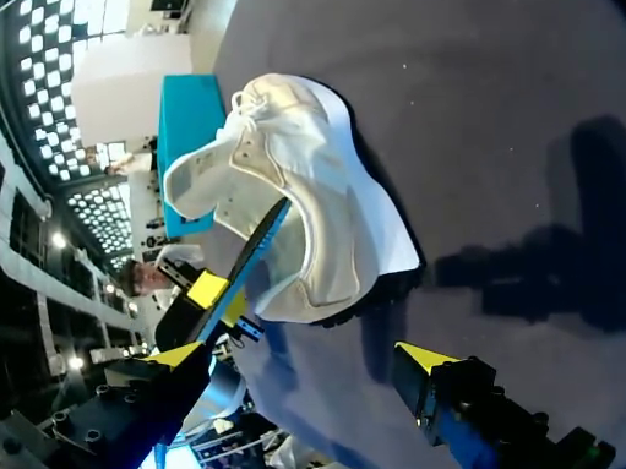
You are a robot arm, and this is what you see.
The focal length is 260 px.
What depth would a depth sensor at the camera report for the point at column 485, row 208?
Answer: Roughly 14.1 cm
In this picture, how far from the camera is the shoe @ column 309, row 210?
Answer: Roughly 15.9 cm
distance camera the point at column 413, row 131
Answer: Roughly 17.6 cm
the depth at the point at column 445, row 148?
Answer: Roughly 15.7 cm
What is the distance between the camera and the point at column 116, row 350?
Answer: Roughly 492.0 cm
